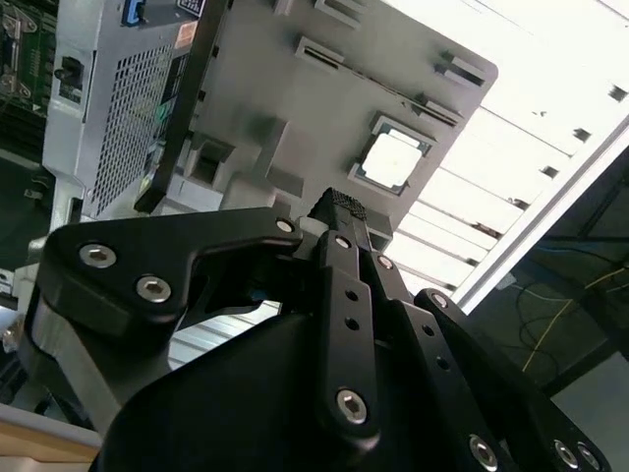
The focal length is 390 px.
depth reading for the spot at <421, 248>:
419 mm
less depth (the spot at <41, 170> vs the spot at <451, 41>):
The spot at <451, 41>
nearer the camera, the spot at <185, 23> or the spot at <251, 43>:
The spot at <185, 23>
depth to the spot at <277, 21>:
304 mm
